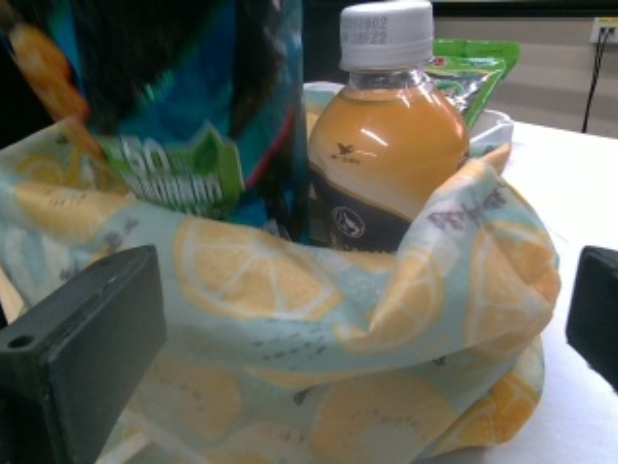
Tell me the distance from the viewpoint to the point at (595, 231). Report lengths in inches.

It's 12 in away.

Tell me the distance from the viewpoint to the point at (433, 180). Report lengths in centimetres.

I'd say 14 cm.

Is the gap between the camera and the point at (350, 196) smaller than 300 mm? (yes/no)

Yes.

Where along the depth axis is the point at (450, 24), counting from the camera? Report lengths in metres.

About 1.53 m from the camera.

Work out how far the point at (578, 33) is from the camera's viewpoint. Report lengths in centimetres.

It's 126 cm away.

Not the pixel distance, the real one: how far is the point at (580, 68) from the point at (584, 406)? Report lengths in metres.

About 1.46 m, straight-line.

